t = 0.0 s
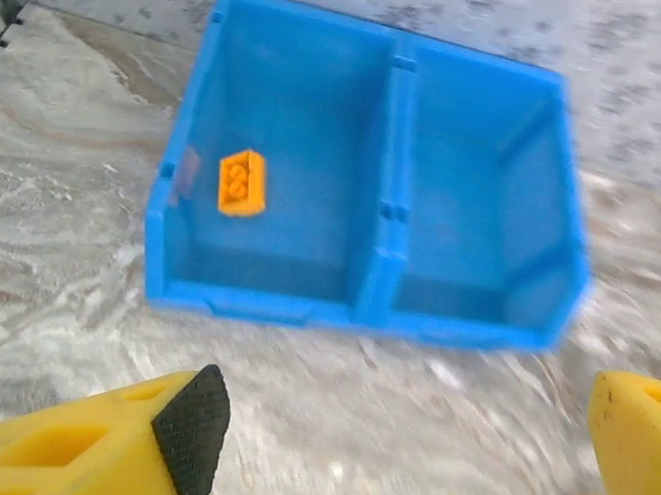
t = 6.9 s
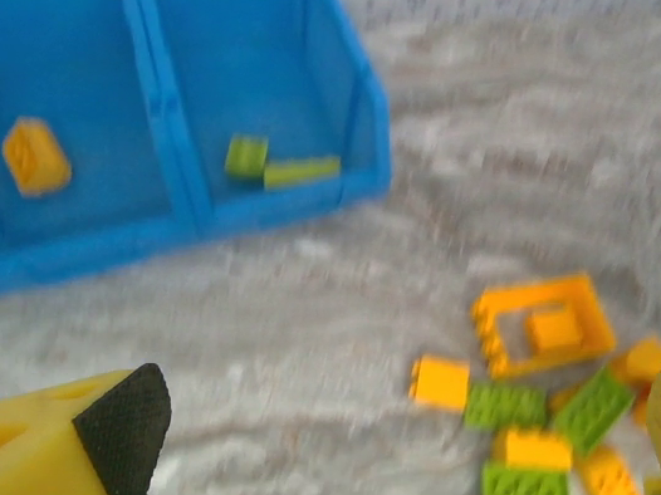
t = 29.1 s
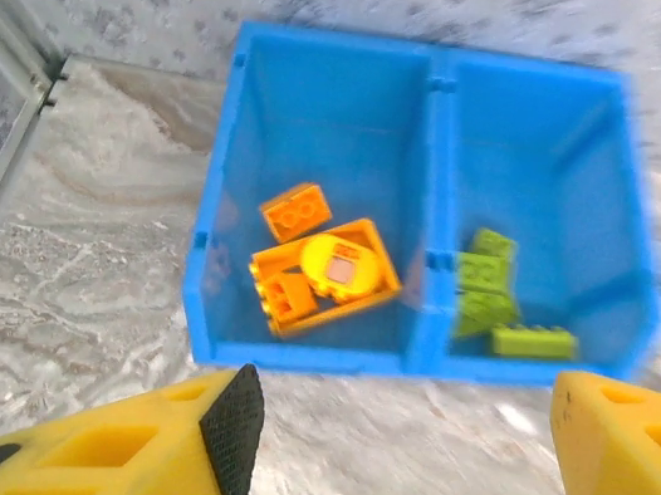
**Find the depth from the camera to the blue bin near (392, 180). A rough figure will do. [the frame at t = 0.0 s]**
35 cm

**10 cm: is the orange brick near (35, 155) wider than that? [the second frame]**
no

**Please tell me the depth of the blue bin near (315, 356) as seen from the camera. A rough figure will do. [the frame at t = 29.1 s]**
33 cm

